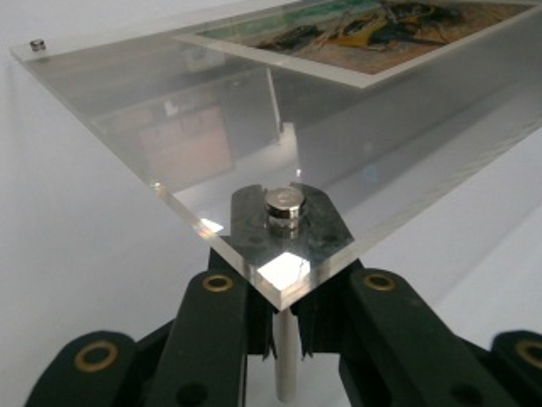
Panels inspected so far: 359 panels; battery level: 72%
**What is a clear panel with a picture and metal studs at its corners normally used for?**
It is normally used to display a picture or print, often on a wall.

**Could you estimate how far the spot at pixel <166, 309> is from the camera? Use a full sentence.**
The camera is separated from the spot at pixel <166, 309> by 13.2 cm.

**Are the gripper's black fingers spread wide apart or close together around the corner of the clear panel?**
Close together

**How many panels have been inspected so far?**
359 panels

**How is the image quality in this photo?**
The photo is a little soft and grainy, with bright reflections on the clear panel.

**What's the camera depth reading for the round metal stud near <285, 207>? Use a full sentence.**
In camera coordinates, the round metal stud near <285, 207> has a depth of 8.3 cm.

